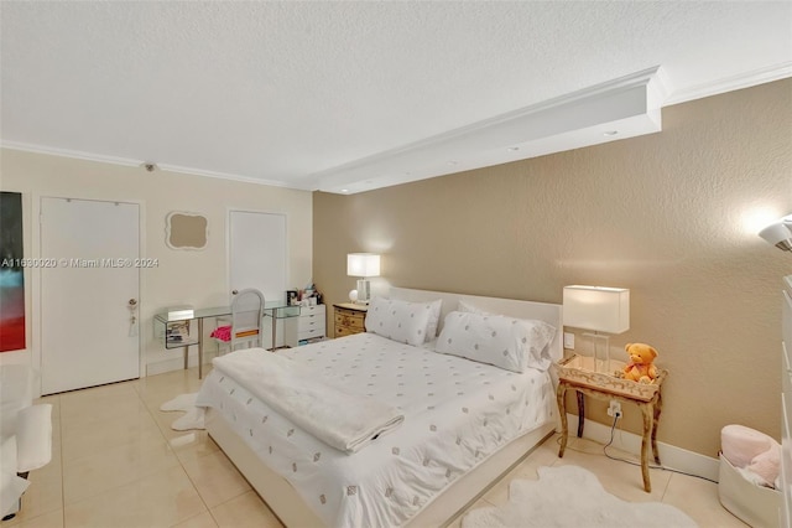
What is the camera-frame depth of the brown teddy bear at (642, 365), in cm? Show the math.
Edges: (640, 343), (640, 382)
Physical size parallel to the image plane: about 25.9 cm
Size in pixels = 382 - 343 = 39 px
Focal length: about 360 px
Distance from the camera = focal length * physical size / size in pixels = 360 * 25.9 / 39 = 239.1 cm
